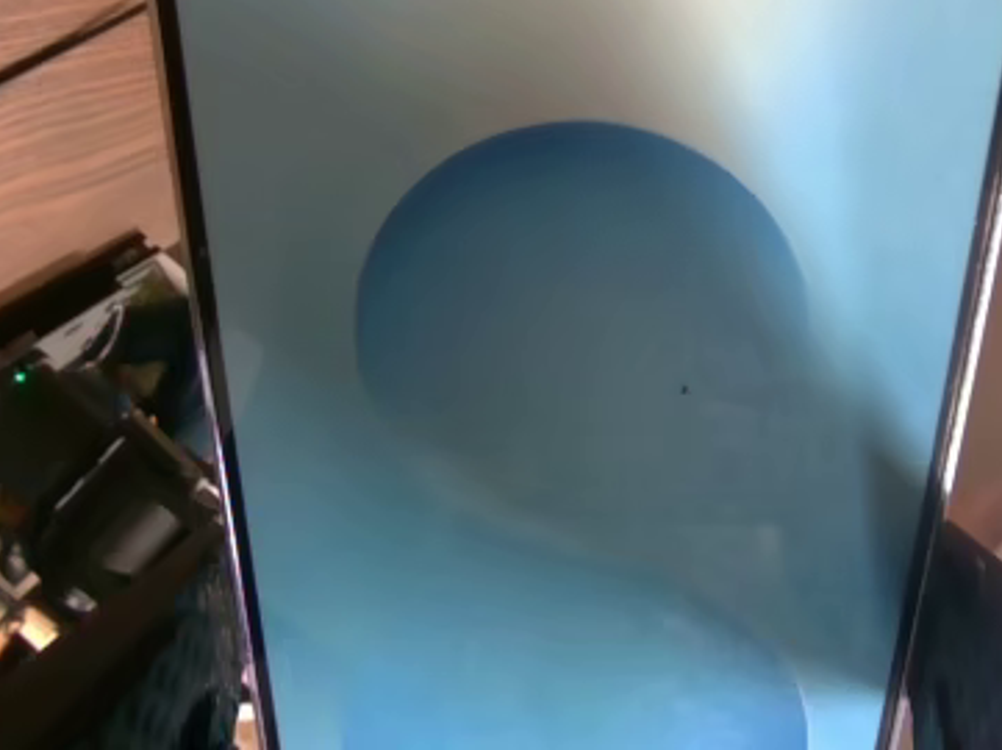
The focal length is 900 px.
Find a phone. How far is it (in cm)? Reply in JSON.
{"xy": [595, 23], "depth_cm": 7.3}
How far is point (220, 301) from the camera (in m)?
0.083
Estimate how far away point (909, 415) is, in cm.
8.5
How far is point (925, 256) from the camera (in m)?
0.080
